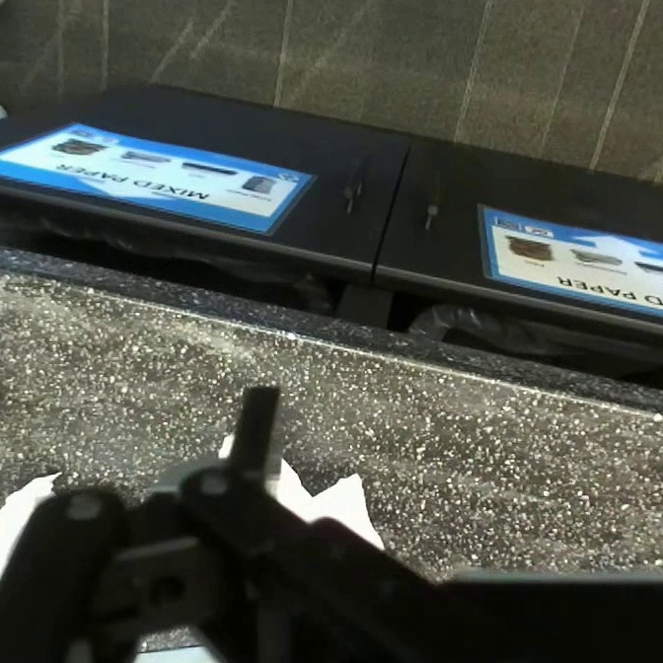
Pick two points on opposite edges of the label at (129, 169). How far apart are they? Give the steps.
Actual size ≈ 28.1 cm
Edges: (16, 145), (291, 204)
Size in pixels = √((291 − 16)² + (204 − 145)²) = 281 px
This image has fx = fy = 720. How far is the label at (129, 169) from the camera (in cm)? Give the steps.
Depth = focal length × actual size / size in pixels = 720 × 28.1 / 281 = 72.0 cm
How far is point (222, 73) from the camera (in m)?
1.220
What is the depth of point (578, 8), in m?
1.107
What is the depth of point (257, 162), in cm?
82.5
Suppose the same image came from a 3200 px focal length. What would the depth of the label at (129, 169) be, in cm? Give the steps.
Depth = focal length × actual size / size in pixels = 3200 × 28.1 / 281 = 320.0 cm
